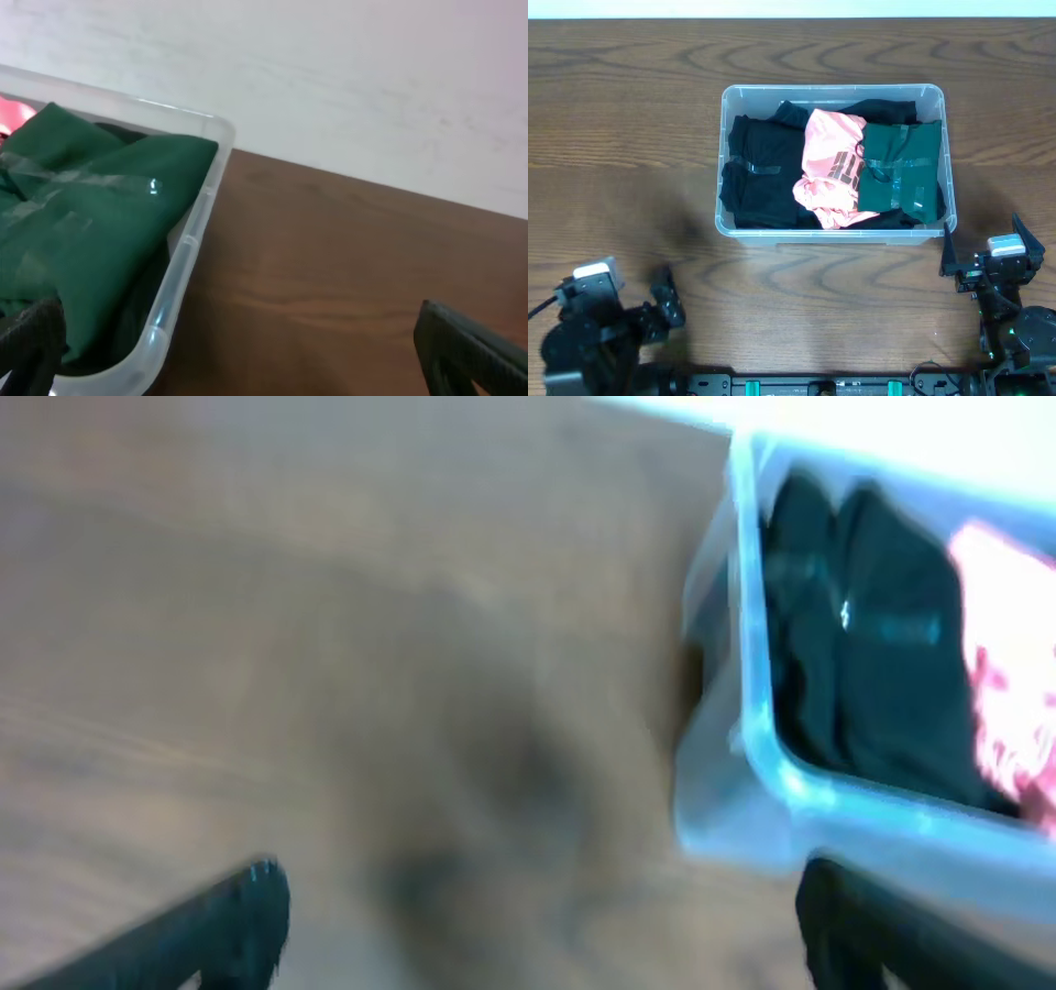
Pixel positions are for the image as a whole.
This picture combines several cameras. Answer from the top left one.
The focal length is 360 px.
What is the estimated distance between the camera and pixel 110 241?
161 millimetres

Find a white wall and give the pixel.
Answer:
[331, 76]

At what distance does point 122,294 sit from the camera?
0.153 meters

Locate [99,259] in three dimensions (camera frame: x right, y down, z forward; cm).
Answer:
(-7.2, 2.7, 15.1)

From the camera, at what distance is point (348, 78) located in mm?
554

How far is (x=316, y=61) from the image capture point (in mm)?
541

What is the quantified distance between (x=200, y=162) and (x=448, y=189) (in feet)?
1.779

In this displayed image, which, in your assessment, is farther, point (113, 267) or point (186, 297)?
point (186, 297)

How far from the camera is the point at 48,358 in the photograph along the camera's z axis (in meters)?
0.085

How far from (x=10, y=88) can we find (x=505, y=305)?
586 mm

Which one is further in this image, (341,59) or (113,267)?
(341,59)

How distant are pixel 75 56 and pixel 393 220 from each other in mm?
554

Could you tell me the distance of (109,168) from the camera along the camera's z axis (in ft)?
0.697

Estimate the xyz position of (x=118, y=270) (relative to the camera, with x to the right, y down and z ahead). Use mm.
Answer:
(-65, 33, 154)

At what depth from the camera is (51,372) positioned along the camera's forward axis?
3.38 inches

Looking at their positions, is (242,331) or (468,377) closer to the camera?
(468,377)

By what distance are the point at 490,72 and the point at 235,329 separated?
0.525 metres

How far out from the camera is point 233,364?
10.84 inches
